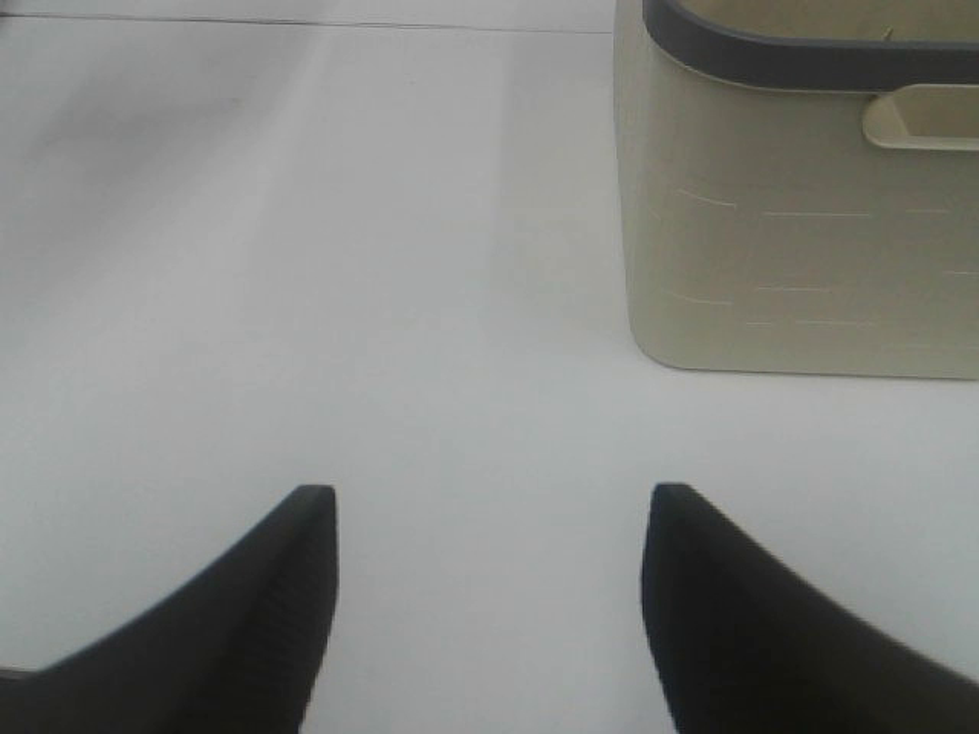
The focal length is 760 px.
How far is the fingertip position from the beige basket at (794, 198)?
Looks like 25.4 cm.

